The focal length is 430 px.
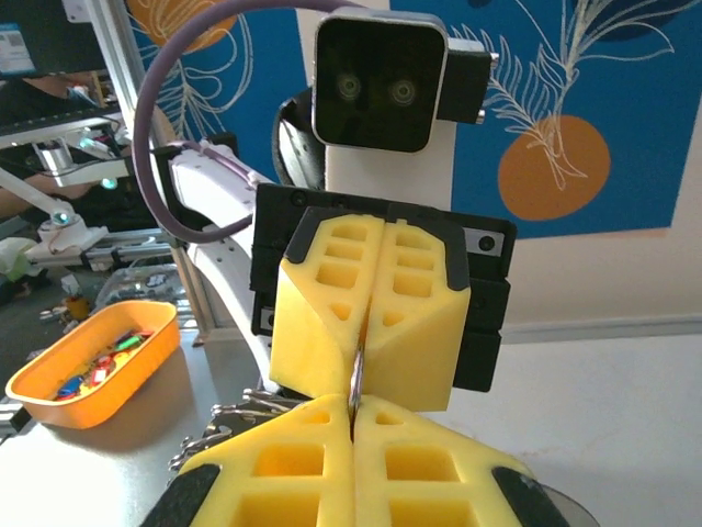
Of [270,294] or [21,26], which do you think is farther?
[21,26]

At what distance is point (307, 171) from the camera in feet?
0.774

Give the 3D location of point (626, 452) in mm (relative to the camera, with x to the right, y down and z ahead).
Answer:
(316, 215, 485)

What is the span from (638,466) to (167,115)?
0.767m

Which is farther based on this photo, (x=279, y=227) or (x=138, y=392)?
(x=138, y=392)

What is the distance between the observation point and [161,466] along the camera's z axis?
543 millimetres

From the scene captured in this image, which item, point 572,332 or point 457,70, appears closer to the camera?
point 457,70

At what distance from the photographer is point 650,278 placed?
72.2 cm

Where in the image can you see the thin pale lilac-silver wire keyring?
[357,387]

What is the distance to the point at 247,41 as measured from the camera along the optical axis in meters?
0.595

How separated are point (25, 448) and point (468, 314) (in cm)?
70.1

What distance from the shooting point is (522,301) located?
75.9 cm

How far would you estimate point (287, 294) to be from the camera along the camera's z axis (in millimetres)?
109

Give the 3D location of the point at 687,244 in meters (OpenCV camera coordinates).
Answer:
(0.546, -0.031, 0.688)

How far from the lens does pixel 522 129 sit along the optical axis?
0.614 metres

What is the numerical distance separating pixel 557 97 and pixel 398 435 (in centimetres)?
64.5

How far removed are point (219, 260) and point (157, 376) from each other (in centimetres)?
35.3

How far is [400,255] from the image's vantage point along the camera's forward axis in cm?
12.6
